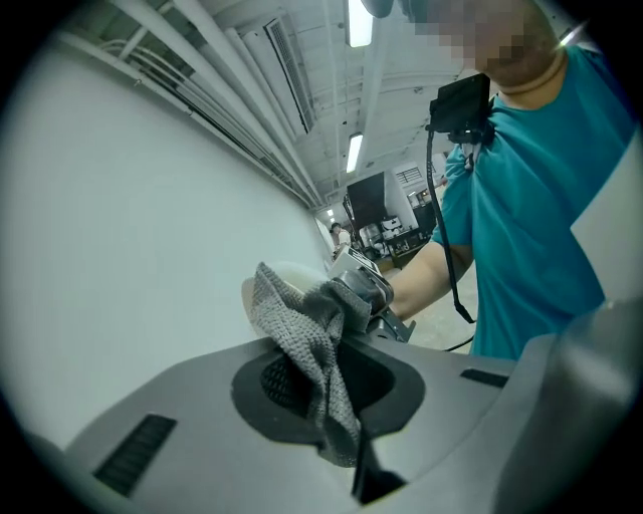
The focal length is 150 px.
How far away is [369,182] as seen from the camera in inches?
162.06

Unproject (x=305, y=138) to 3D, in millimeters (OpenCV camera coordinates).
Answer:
(-197, -1673, 1807)

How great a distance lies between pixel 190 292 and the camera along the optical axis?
1.539 feet

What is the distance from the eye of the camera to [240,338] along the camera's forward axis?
60.7cm

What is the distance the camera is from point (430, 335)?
1.372 meters

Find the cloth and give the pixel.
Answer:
(314, 346)

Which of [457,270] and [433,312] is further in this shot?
[433,312]

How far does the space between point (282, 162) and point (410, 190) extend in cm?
367.0

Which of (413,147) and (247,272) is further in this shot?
(413,147)

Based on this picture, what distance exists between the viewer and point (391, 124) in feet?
6.254

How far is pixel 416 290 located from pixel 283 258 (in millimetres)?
1355

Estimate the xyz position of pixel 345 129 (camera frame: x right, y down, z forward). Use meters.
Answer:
(0.378, -1.930, 1.870)

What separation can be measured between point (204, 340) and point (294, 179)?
7.613ft

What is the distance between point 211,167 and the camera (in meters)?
0.819

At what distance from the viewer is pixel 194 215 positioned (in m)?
0.606

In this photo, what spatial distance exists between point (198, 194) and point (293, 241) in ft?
4.486

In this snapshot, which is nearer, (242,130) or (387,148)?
(242,130)

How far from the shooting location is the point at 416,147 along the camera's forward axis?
2678 mm
